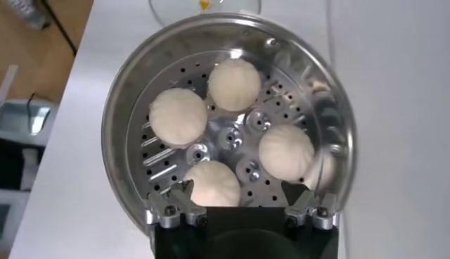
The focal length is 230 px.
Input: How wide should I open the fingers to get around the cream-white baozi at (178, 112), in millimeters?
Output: 75 millimeters
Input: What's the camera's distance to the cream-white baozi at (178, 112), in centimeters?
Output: 29 centimeters
